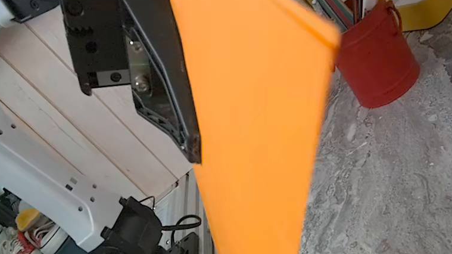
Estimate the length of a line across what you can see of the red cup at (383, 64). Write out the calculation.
Real size ~ 11.1 cm
Edges: (358, 24), (402, 93)
Apparent size = sqrt((402 - 358)**2 + (93 - 24)**2) = 82 px
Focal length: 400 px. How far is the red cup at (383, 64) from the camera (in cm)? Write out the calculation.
Depth = focal length * real size / apparent size = 400 * 11.1 / 82 = 54.1 cm
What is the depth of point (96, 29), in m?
0.20
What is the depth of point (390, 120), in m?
0.53
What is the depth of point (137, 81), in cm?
19.0
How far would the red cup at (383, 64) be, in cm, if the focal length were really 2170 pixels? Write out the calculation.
Depth = focal length * real size / apparent size = 2170 * 11.1 / 82 = 293.7 cm
